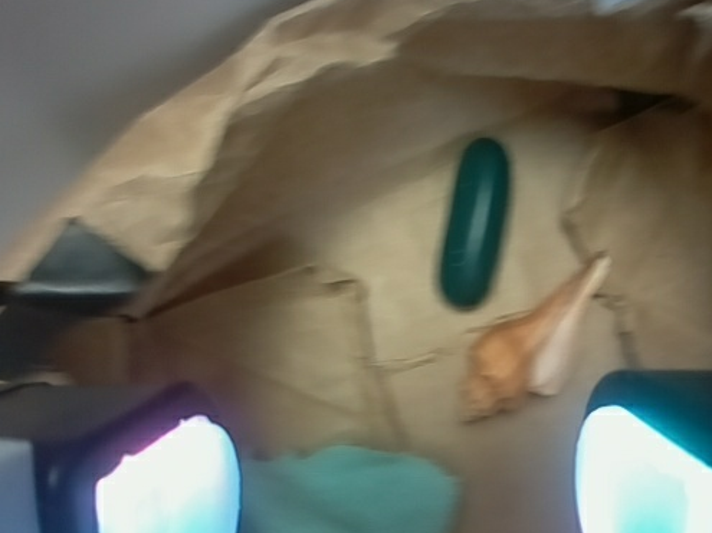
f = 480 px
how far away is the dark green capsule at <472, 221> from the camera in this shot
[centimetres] 19.3
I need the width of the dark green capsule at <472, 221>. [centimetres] 2.4
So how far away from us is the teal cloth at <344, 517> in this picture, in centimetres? 16.4
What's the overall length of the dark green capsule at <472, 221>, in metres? 0.074
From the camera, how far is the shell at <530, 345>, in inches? 7.1
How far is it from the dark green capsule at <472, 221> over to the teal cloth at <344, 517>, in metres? 0.121
